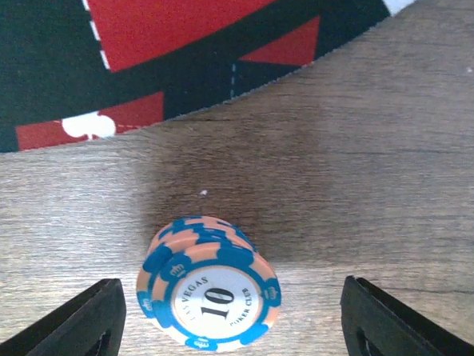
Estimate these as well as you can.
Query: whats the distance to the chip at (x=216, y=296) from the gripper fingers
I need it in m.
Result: 0.006 m
